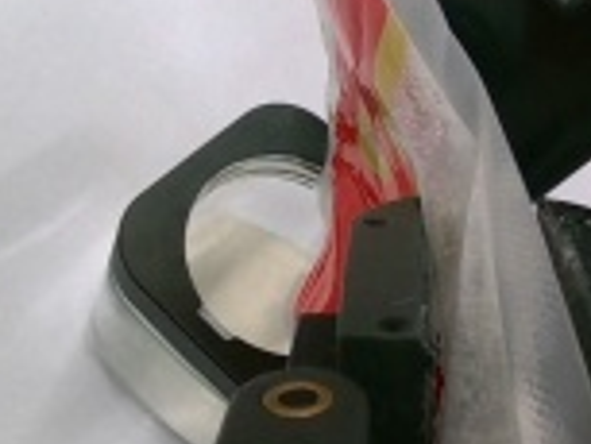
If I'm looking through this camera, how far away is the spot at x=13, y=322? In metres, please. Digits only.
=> 0.276
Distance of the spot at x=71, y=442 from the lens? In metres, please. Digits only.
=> 0.267
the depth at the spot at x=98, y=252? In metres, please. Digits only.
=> 0.293
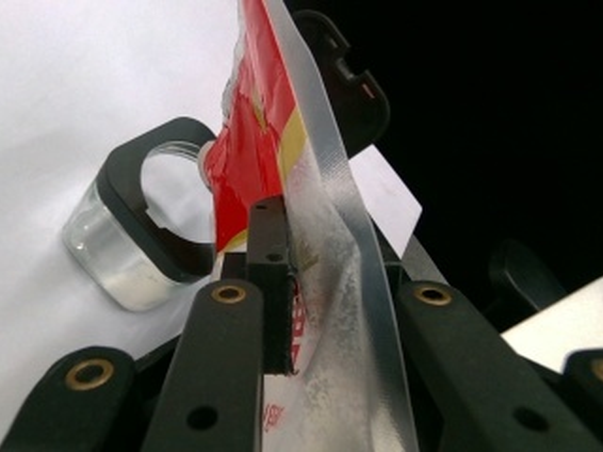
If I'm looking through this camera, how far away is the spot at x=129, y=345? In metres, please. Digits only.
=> 0.228
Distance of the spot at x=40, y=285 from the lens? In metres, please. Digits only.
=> 0.208
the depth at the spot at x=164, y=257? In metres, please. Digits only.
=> 0.177
